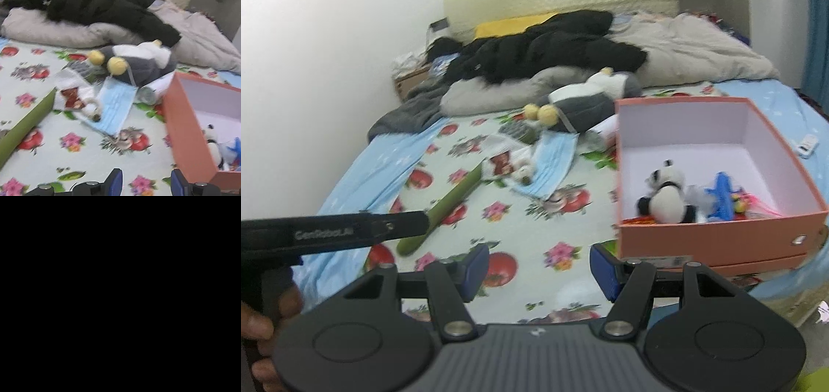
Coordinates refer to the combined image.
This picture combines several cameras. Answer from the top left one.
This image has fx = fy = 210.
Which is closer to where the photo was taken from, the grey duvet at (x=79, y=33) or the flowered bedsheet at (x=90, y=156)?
the flowered bedsheet
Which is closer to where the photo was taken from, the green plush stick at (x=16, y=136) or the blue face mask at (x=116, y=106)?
the green plush stick
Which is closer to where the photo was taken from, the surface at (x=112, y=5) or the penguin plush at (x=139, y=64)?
the penguin plush at (x=139, y=64)
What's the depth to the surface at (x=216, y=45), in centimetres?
115 centimetres
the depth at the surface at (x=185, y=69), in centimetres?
92 centimetres
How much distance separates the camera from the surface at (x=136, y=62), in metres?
0.62 metres
